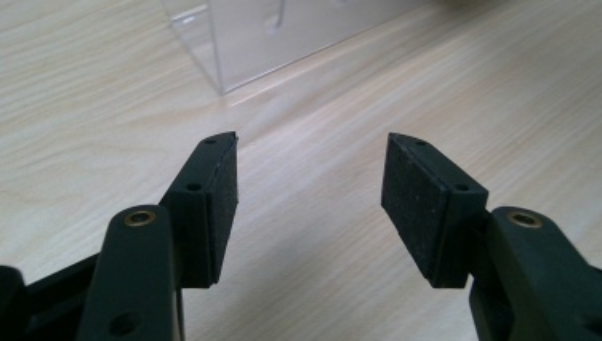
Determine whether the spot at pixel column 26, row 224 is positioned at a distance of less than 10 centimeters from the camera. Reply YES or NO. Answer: NO
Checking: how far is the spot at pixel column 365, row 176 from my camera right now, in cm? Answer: 15.6 centimeters
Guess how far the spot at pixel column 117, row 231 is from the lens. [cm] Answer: 6.6 centimeters
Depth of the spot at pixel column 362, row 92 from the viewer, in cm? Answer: 18.0 centimeters
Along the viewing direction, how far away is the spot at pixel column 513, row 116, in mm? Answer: 180 millimeters
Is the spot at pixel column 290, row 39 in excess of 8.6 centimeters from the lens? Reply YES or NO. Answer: YES
